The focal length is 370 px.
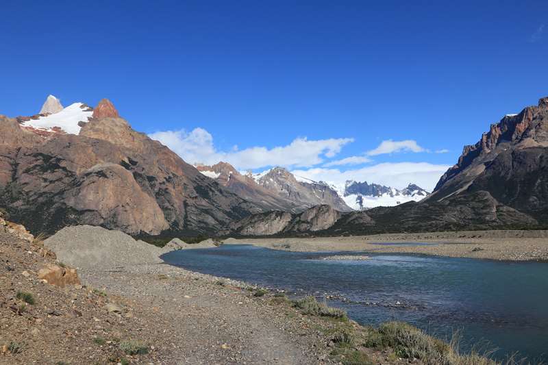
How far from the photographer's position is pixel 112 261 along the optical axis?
61281 millimetres

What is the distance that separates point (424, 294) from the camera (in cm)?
3747

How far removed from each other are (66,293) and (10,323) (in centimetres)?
547

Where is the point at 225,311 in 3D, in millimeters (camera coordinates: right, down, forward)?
(-3397, 9108, 26078)

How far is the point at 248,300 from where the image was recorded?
30609 millimetres

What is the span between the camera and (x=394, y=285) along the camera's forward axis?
43.4 metres

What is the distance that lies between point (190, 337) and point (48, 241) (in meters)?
49.4

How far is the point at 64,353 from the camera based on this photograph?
45.2 ft

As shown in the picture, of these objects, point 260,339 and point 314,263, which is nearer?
point 260,339

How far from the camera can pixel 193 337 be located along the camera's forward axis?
19109mm

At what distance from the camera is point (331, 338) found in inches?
757

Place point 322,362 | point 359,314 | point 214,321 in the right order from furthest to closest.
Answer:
1. point 359,314
2. point 214,321
3. point 322,362

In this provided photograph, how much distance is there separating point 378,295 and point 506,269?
33.4 m

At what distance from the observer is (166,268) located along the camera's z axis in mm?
58906

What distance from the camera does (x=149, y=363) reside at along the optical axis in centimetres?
1480

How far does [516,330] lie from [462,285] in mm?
19564

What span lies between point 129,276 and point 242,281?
46.5ft

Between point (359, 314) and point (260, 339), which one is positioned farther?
point (359, 314)

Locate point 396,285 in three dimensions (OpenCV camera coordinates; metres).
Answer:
(14.39, 12.02, 43.38)

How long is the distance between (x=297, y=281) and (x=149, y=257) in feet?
119

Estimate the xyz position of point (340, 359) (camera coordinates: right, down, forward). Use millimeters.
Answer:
(2862, 7680, 16047)

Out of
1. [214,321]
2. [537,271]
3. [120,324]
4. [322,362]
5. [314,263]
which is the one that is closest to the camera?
[322,362]

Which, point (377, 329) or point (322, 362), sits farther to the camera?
point (377, 329)
